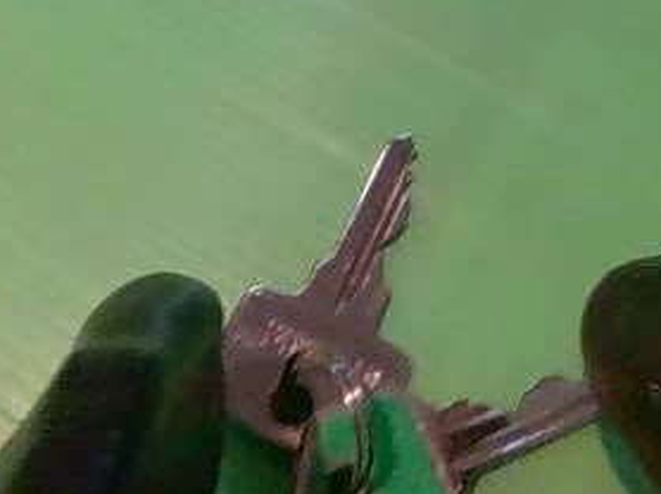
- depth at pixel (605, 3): 5.9 in
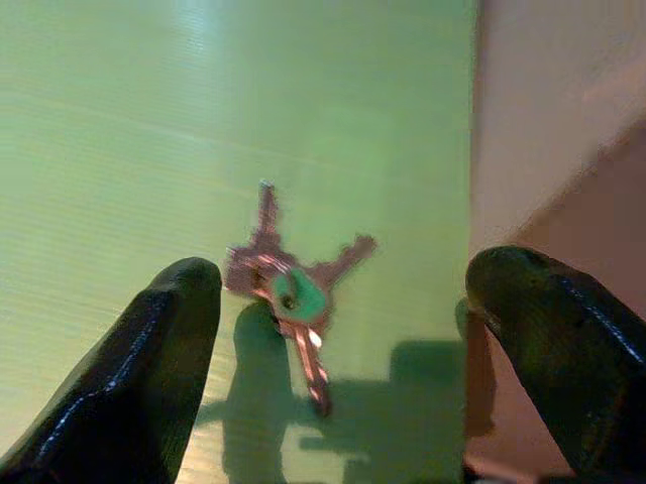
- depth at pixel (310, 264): 5.7 in
